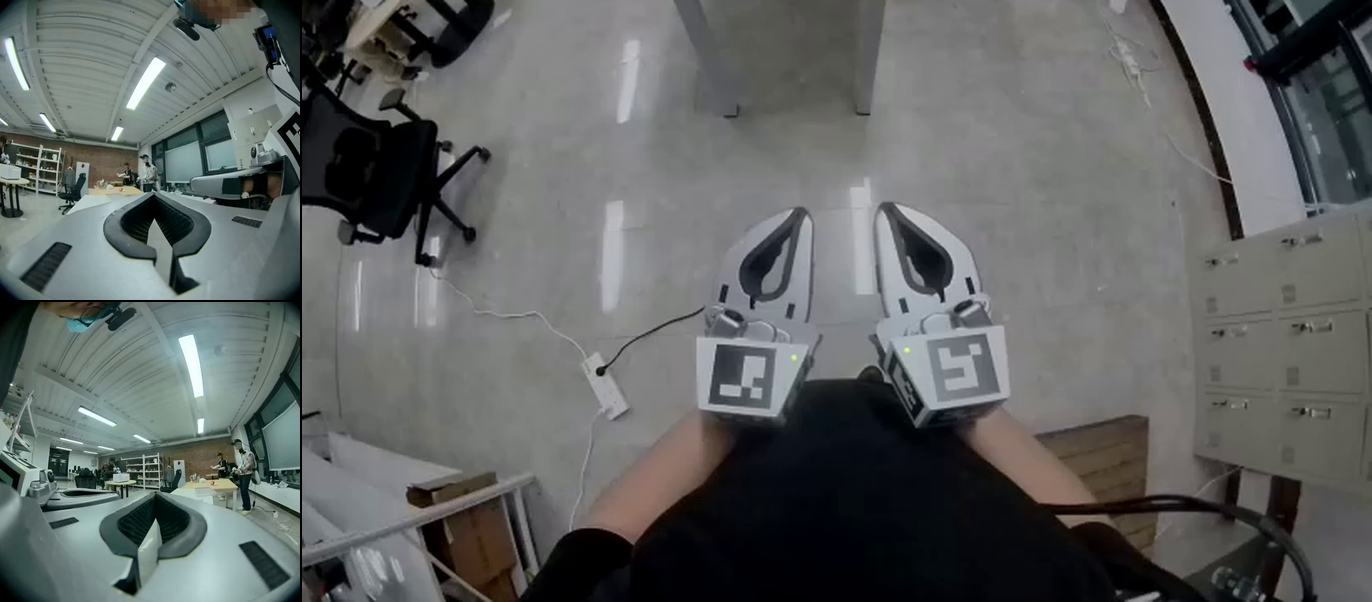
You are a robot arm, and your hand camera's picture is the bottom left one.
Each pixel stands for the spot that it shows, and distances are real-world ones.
**Question:** How far is it from the point at 124,429 over to the point at 91,429? Roughly is fine.
**Answer:** 1.5 metres

**Question:** If I'm looking through this camera, how far away is the point at 205,447? Roughly is fine.
**Answer:** 4.0 metres

**Question:** what is distance of the point at 91,429 to the camera
Roughly is fine.
**Answer:** 3.5 metres

**Question:** Straight-line distance, the point at 230,400 to the point at 205,447? Roughly is fine.
**Answer:** 2.7 metres

**Question:** how far away is the point at 160,376 from the camera in this shot
Roughly is fine.
**Answer:** 1.4 metres

**Question:** Report the depth difference of the point at 189,470 with respect to the point at 230,400. Roughly is fine.
**Answer:** 2.6 metres

**Question:** Measure how much further back the point at 92,451 is relative to the point at 124,429. Roughly is fine.
**Answer:** 1.9 metres

